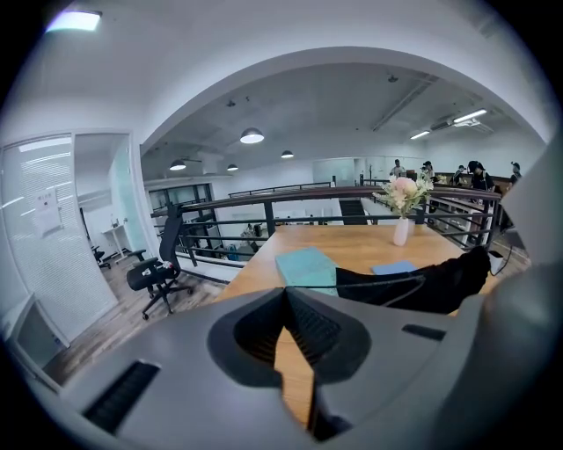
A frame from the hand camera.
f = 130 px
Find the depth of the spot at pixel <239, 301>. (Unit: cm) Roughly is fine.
8 cm
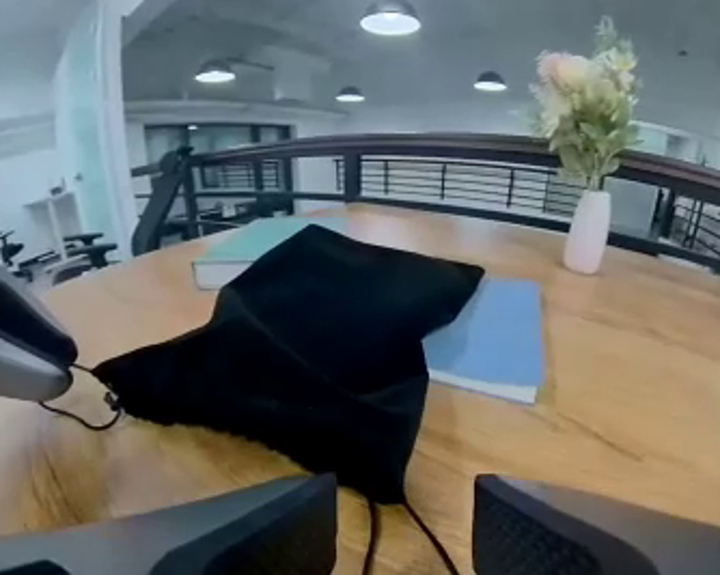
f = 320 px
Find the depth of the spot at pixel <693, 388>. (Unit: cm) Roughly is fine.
18 cm
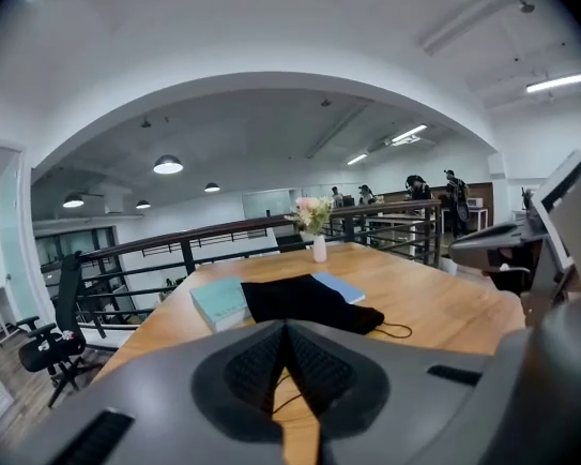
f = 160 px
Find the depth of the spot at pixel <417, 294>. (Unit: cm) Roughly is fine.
36 cm
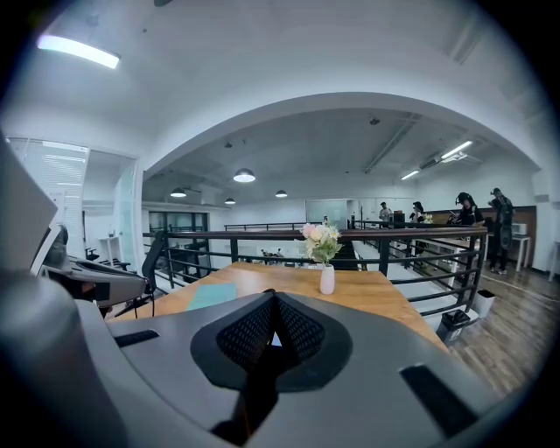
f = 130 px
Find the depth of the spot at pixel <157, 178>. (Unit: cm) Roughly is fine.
358 cm
